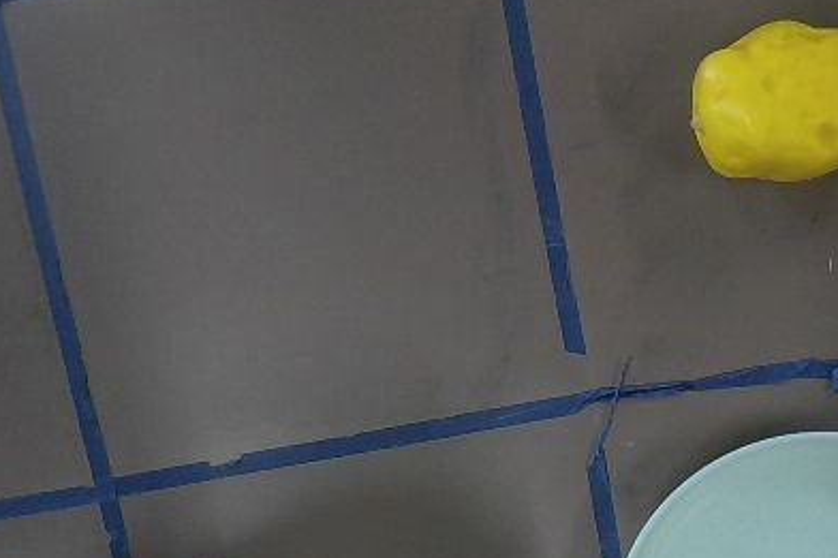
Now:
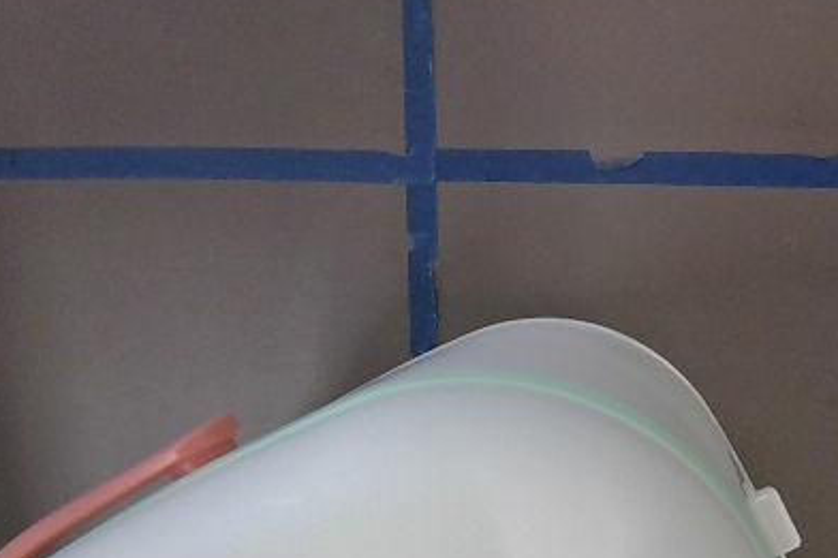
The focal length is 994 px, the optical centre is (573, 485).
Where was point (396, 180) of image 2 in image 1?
[92, 502]
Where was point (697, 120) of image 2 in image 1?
[268, 430]
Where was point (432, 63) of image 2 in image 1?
[99, 428]
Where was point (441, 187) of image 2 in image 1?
[121, 500]
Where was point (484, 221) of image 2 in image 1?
[152, 515]
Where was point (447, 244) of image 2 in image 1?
[133, 534]
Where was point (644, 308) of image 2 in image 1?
[266, 548]
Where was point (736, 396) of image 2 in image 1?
out of view
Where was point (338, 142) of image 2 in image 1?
[50, 486]
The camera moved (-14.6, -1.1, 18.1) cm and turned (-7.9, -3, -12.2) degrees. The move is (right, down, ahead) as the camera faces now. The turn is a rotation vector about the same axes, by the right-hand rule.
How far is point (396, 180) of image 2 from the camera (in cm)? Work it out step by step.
In image 1: (92, 502)
Lens distortion: small
Without the rotation = (92, 502) rotated by (7.9, 3, 12.2) degrees = (170, 270)
Parallax in x = 170 - 396 = -226 px
Pixels from centre = 170 - 573 = -403 px
Depth = (focal length * move right - pixels from centre * move ahead) / parallax = (994 * (-14.6) - (-403) * 18.1) / (-226) = (-14512.4 - (-7294.3)) / (-226) = -7218.1 / (-226) = 31.9 cm
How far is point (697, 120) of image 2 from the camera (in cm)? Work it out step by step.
In image 1: (268, 430)
Lens distortion: small
Without the rotation = (268, 430) rotated by (7.9, 3, 12.2) degrees = (351, 235)
Parallax in x = 351 - 697 = -346 px
Pixels from centre = 351 - 573 = -222 px
Depth = (focal length * move right - pixels from centre * move ahead) / parallax = (994 * (-14.6) - (-222) * 18.1) / (-346) = (-14512.4 - (-4018.2)) / (-346) = -10494.2 / (-346) = 30.3 cm
